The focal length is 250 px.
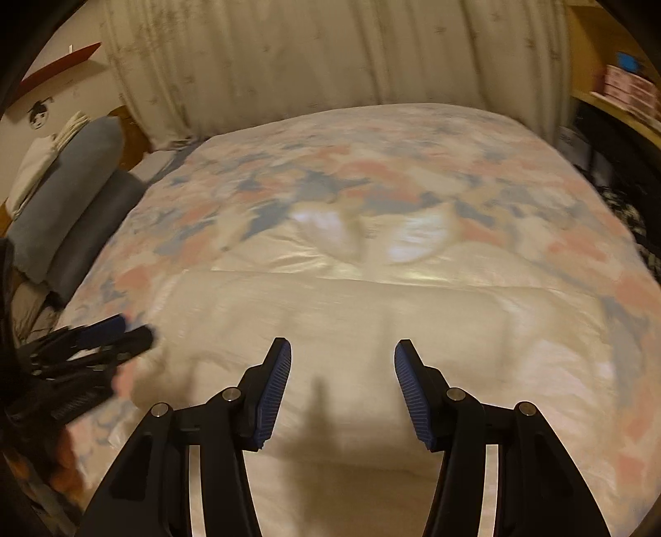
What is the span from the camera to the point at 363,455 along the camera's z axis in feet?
0.574

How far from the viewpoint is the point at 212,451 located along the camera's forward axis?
5.0cm

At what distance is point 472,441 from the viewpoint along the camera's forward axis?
0.053m

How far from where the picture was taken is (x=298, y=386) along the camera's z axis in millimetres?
223

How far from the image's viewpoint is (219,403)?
0.230 ft

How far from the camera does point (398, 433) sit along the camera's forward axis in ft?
0.603

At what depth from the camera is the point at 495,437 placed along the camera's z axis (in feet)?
0.195

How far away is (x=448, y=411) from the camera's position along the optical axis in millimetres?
70

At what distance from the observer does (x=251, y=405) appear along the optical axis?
2.83 inches
